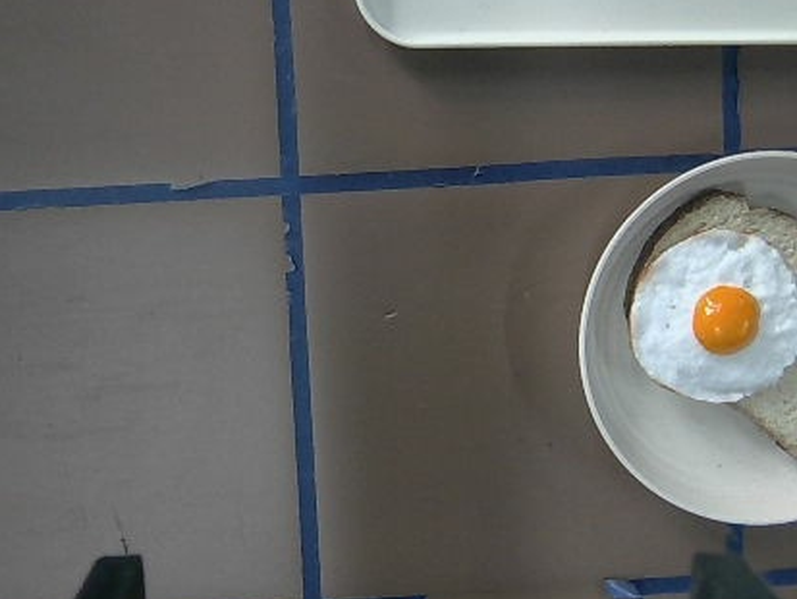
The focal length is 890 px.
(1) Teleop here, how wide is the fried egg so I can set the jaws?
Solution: 9.1 cm
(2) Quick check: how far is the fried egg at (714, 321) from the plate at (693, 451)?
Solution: 8.3 cm
